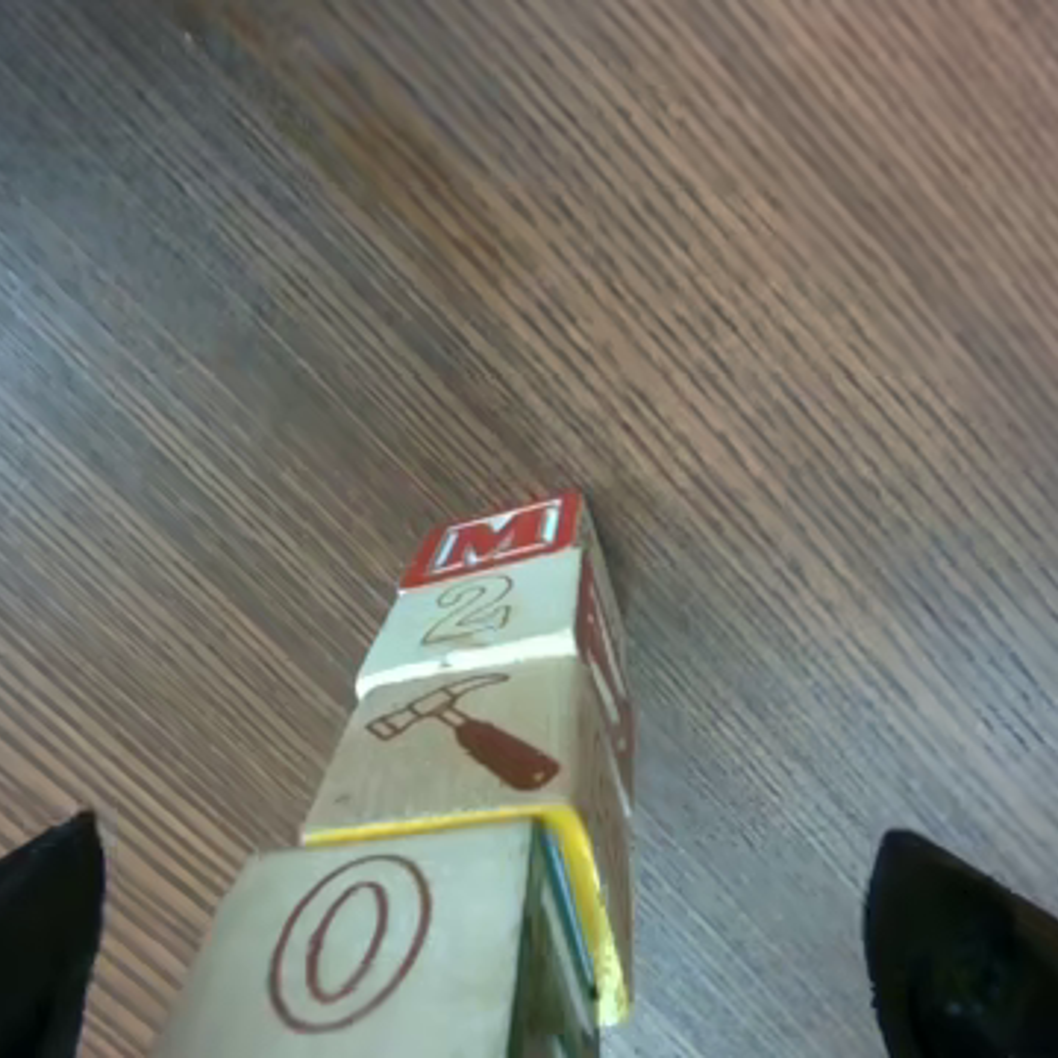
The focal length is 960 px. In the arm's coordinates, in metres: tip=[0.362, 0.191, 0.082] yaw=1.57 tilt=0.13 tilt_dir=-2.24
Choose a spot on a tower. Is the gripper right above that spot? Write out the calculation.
Tower: at (471, 700)
Going straight down, the gripper lands at: (535, 544)
Gap right in the picture ≈ -0.004 m
Gap up in the picture ≈ 0.006 m (measured in the arm's xy plane; from this camera angle, the point appears below the landing spot)
Picture right, in the arm's axes = (cos(yaw), sin(yaw)) = (cos(1.57), sin(1.57)) = (0.001, 1.000)
Picture up, in the arm's axes = (-sin(yaw), cos(yaw)) = (-1.000, 0.001)
Move = gap right × picture right + gap up × picture up = -0.004 × (0.001, 1.000) + 0.006 × (-1.000, 0.001) = (-0.006, -0.004) m
New position = tip + move = (0.362, 0.191) + (-0.006, -0.004) = (0.356, 0.187) m
Distance to move = √((-0.006)² + (-0.004)²) = 0.007 m
Lined up (within 0.02 m)? 0.007 < 0.02, so yes
